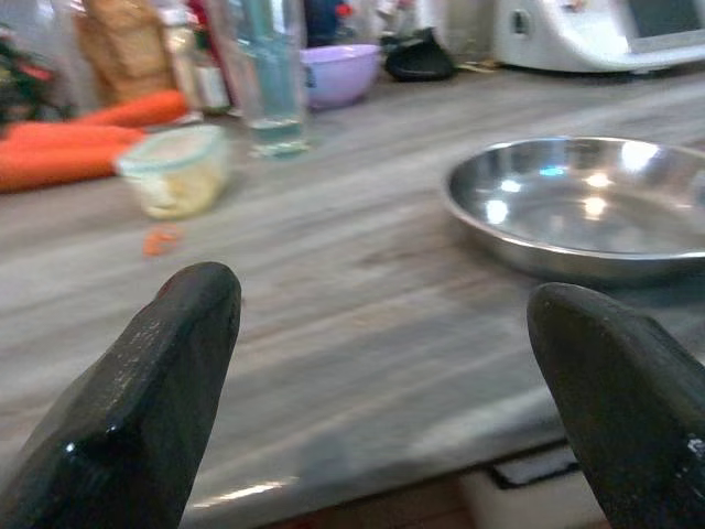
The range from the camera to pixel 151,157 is 0.317 m.
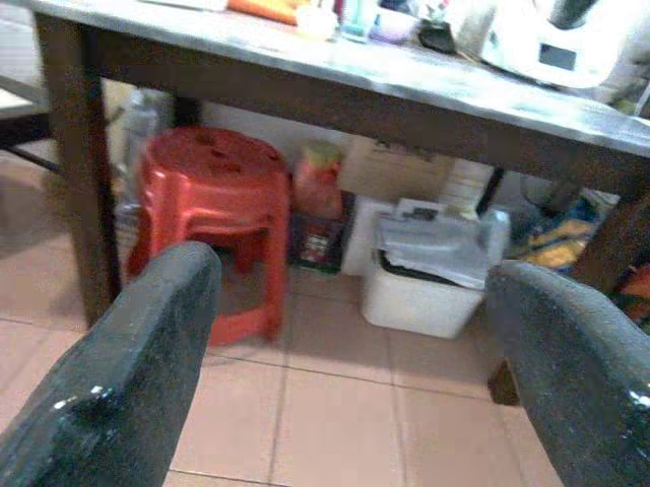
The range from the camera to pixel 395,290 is 1.124 m.
